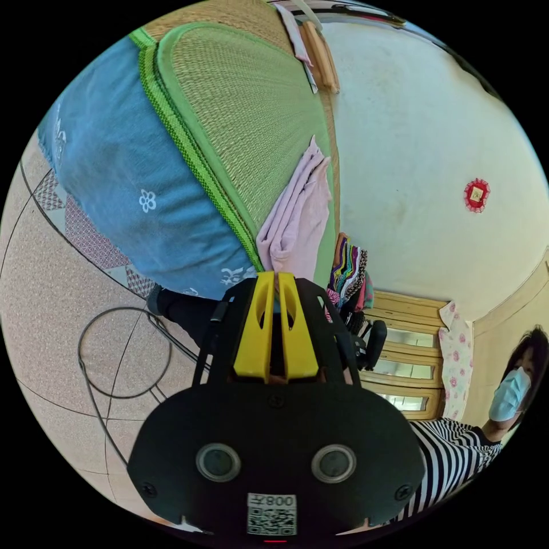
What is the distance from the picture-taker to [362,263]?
4.350 ft

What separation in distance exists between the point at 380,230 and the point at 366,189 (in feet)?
1.478

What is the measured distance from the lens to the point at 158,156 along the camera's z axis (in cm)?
9.6

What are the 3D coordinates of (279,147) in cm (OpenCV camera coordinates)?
(0.5, -24.2, 23.8)

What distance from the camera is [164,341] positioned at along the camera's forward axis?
720mm

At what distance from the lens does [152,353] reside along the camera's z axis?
0.650 meters

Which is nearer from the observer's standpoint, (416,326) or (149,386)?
(149,386)

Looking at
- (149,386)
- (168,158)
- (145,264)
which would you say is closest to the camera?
(168,158)

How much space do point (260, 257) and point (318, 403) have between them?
0.667 ft

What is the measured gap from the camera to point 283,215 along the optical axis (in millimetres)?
251

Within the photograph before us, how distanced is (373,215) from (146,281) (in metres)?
1.646

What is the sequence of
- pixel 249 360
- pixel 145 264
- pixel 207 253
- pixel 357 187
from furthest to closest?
1. pixel 357 187
2. pixel 145 264
3. pixel 207 253
4. pixel 249 360

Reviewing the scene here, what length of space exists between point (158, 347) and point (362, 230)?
1819 mm

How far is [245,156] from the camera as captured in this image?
16.7 centimetres

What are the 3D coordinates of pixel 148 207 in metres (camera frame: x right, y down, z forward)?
(-0.143, -0.080, 0.135)

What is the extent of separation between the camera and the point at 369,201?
1105 millimetres

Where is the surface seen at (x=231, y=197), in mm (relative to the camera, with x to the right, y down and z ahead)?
(-49, -91, 160)

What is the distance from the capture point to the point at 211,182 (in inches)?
5.27

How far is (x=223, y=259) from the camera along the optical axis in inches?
8.92

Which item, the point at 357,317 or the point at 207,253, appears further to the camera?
the point at 357,317

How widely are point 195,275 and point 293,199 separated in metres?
0.225

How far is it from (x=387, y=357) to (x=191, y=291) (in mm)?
2162
